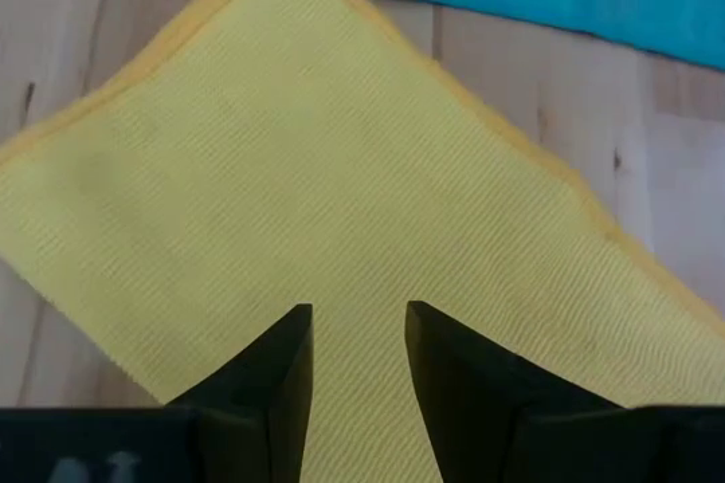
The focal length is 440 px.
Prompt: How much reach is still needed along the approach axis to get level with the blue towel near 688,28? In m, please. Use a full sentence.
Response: Only counting the approach direction, the blue towel near 688,28 is forward of the fingertip plane by 0.113 metres.

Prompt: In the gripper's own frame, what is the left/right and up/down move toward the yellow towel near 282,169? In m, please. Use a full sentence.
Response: The end effector points straight at the yellow towel near 282,169 after shifting 0.022 metres to the left and 0.029 metres up.

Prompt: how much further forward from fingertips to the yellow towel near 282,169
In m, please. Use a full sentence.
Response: Measured along the approach axis, the fingertips are short of the yellow towel near 282,169 by 0.051 metres.

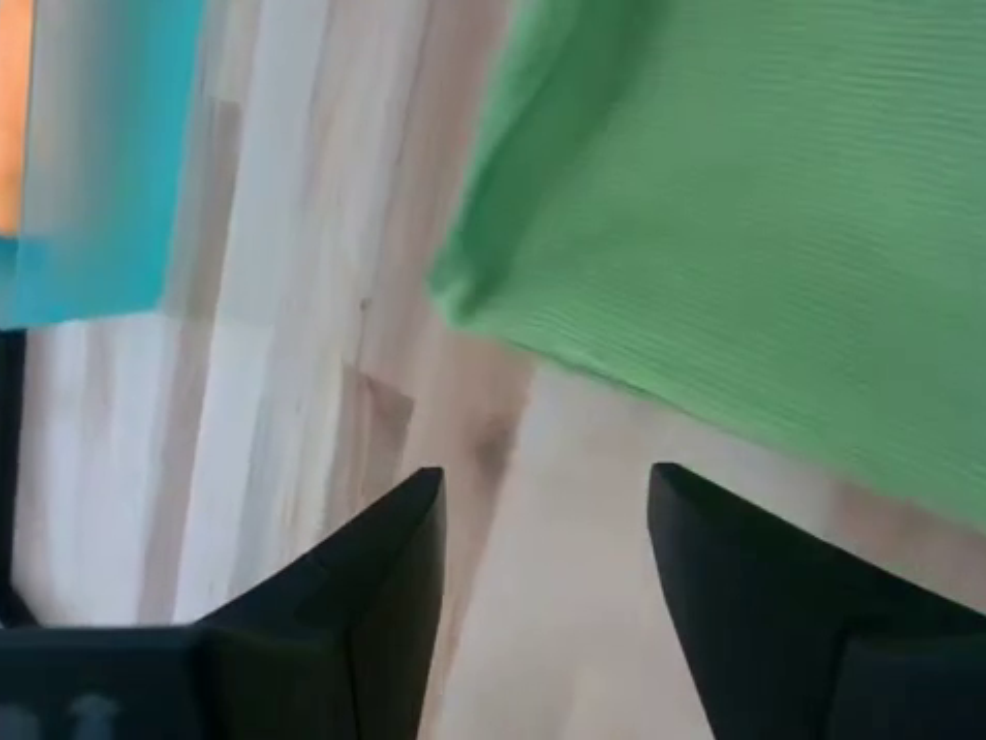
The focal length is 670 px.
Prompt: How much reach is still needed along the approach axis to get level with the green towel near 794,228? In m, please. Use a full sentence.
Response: Only counting the approach direction, the green towel near 794,228 is forward of the fingertip plane by 0.063 metres.

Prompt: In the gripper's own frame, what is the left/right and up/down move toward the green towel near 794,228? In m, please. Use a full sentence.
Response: The end effector points straight at the green towel near 794,228 after shifting 0.063 metres to the right and 0.035 metres up.

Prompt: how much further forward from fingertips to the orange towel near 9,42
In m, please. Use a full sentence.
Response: Measured along the approach axis, the fingertips are short of the orange towel near 9,42 by 0.284 metres.

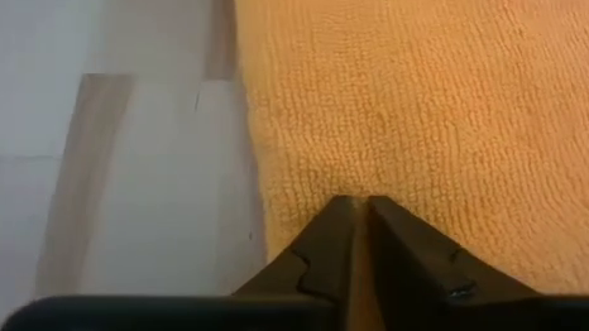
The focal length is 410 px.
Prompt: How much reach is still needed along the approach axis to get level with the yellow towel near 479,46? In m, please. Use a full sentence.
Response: Only counting the approach direction, the yellow towel is forward of the fingertip plane by 0.030 metres.

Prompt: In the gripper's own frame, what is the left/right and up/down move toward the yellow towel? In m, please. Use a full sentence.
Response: The end effector points straight at the yellow towel after shifting 0.038 metres to the right and 0.039 metres up.

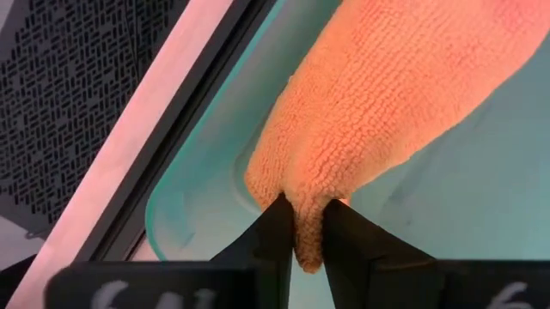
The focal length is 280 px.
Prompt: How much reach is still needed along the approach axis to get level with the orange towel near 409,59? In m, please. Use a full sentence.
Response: Only counting the approach direction, the orange towel is forward of the fingertip plane by 0.010 metres.

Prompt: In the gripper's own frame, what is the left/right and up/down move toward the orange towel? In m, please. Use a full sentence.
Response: The end effector points straight at the orange towel after shifting 0.038 metres to the right and 0.054 metres up.

